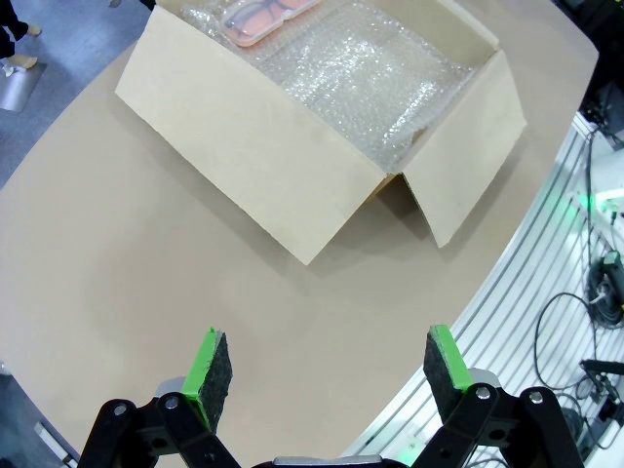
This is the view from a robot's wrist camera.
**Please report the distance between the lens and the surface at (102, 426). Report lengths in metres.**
About 0.08 m from the camera.

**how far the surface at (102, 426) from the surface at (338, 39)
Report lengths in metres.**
About 0.50 m, straight-line.

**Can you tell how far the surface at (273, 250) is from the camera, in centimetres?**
I'd say 40 cm.

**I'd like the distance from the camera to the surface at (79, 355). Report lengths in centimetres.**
It's 36 cm away.

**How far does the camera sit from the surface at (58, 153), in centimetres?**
Looks like 39 cm.

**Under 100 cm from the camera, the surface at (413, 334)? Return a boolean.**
True

